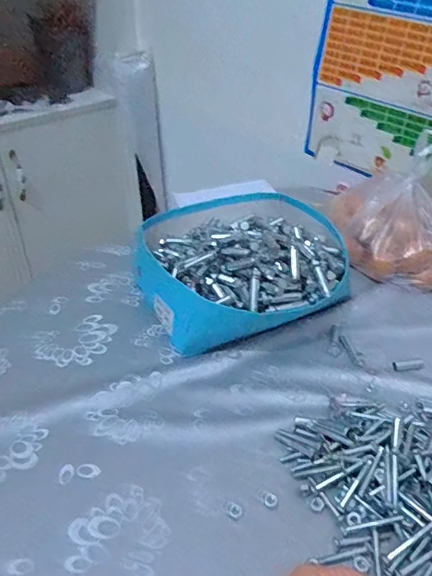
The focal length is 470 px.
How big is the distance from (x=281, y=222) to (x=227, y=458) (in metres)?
0.344

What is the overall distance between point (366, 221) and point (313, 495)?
17.11 inches

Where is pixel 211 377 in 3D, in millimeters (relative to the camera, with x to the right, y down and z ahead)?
(-4, 109, 583)

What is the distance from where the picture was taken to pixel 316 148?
1013 mm

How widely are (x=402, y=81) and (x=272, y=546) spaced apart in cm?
76.8

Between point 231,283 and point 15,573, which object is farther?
point 231,283

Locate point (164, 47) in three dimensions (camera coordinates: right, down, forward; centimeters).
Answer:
(-13.8, -65.5, 125.9)

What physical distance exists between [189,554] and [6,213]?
3.665ft

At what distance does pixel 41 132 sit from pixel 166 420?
977 mm

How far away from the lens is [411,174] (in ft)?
2.423

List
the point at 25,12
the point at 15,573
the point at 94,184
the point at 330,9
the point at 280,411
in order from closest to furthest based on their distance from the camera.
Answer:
the point at 15,573
the point at 280,411
the point at 330,9
the point at 25,12
the point at 94,184

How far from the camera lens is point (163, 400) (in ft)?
1.838

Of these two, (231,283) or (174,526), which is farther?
(231,283)

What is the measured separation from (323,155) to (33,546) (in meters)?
0.874

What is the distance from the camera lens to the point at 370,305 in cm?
67.8

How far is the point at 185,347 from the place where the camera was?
24.82 inches

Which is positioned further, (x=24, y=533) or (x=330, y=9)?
(x=330, y=9)

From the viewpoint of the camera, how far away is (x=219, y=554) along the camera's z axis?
431 millimetres

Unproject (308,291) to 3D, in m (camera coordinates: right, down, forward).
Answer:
(0.118, 0.004, 0.587)

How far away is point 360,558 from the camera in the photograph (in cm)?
42.1

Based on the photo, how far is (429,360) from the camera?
0.601 metres

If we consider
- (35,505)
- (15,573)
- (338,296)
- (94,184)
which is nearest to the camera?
(15,573)

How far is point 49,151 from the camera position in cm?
127.3
